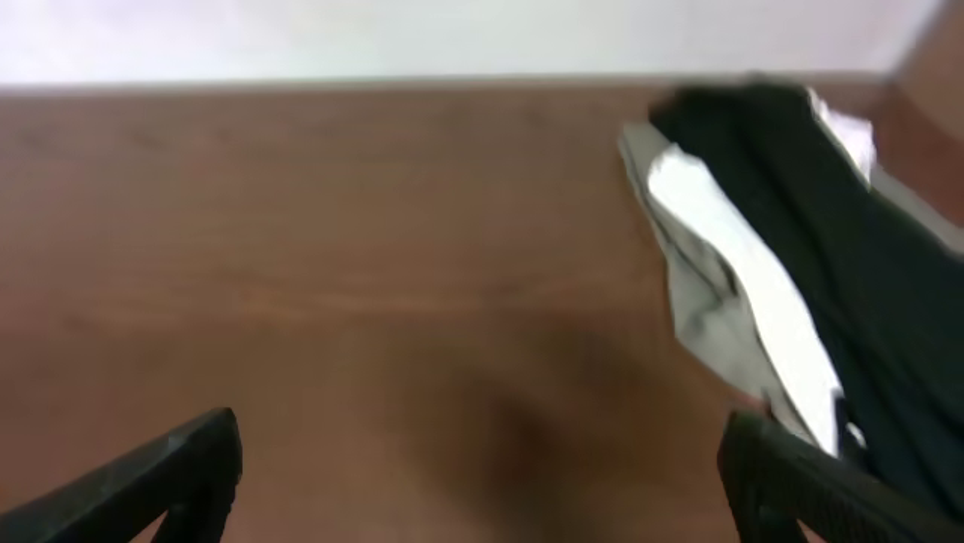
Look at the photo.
Q1. The black pants @ (x=844, y=258) — how far ahead of the fingertips along the approach axis? Roughly is fine. Write numbers in words.
A1. twenty-six centimetres

Q2. In this wrist-cam shot, is the black pants @ (x=844, y=258) on the left or the right side of the fingers?
A2. right

